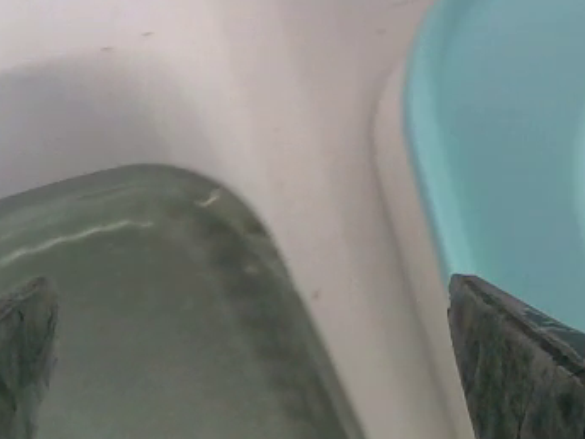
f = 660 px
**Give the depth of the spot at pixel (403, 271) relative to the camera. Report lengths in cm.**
38.8 cm

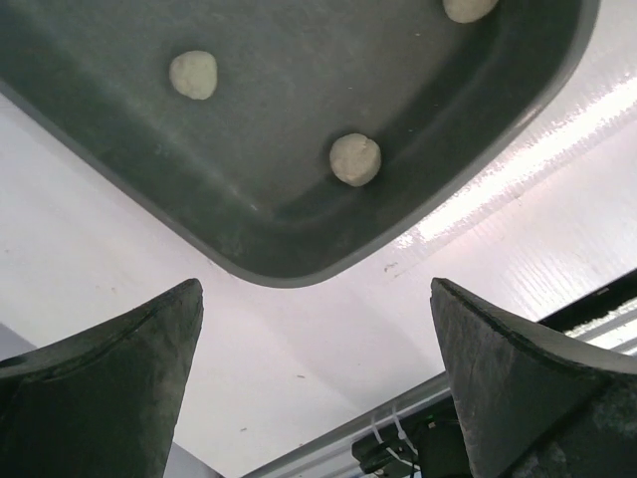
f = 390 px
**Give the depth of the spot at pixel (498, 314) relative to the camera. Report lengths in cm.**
10.4 cm

